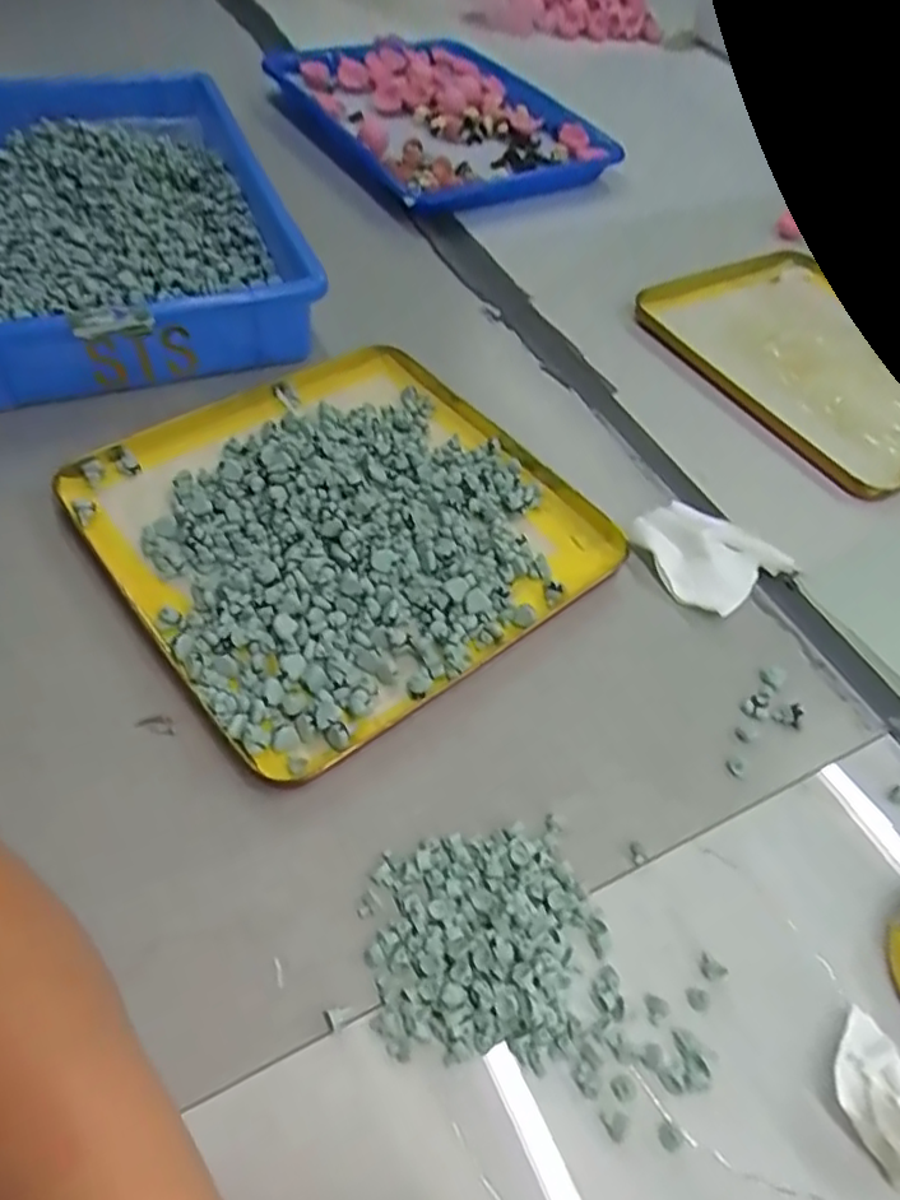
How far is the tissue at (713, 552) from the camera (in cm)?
41.6
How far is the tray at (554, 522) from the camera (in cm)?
40.5
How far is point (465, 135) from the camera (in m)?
0.692
